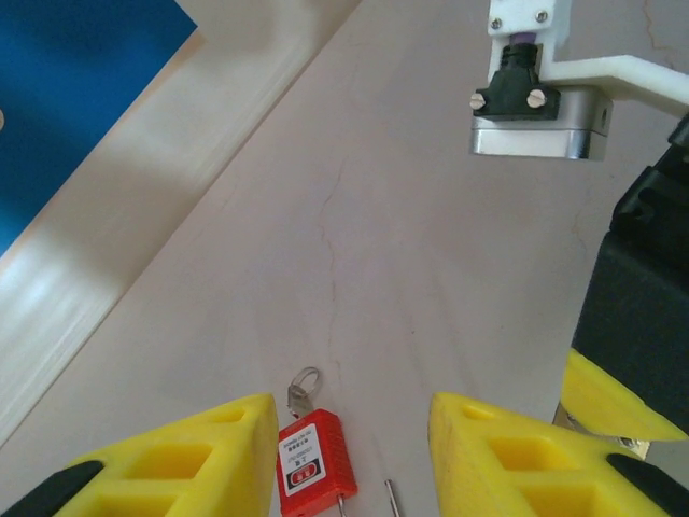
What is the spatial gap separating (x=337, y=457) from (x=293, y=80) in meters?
0.501

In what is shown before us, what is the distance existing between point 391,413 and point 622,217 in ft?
0.541

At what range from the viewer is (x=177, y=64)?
0.495 metres

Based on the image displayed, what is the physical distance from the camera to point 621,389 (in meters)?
0.121

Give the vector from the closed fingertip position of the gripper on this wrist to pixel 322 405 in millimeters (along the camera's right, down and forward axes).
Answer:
(-16, 59, 175)

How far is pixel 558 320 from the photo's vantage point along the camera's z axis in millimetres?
213

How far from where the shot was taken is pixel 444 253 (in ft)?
0.909

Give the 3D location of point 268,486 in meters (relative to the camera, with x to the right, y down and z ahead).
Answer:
(-0.016, 0.048, 0.088)

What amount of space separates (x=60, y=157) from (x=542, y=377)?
1.655ft

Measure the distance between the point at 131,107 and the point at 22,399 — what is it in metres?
0.370

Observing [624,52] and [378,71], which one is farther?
[378,71]

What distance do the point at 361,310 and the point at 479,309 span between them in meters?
0.083

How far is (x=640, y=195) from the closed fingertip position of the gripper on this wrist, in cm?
9.7

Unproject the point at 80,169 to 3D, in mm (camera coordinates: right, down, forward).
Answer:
(-296, -99, 469)

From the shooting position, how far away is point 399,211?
32.2cm

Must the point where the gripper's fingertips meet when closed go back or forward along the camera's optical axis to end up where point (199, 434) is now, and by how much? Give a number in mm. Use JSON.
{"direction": "back", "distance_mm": 21}

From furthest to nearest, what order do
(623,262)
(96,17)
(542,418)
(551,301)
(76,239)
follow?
(76,239) > (96,17) > (551,301) > (542,418) > (623,262)

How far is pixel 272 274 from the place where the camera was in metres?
0.371

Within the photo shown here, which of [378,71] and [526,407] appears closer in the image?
[526,407]

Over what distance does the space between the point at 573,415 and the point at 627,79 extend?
0.110 m

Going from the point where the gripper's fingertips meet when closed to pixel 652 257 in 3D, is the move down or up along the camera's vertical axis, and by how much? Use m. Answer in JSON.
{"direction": "up", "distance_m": 0.035}

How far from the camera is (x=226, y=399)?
322mm

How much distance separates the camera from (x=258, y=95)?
0.563 m

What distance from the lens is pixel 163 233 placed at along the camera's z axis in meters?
0.540

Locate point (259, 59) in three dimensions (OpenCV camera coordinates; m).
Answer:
(-0.111, -0.259, 0.551)

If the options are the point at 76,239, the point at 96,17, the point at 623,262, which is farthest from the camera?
the point at 76,239

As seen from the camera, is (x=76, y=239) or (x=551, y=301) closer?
(x=551, y=301)
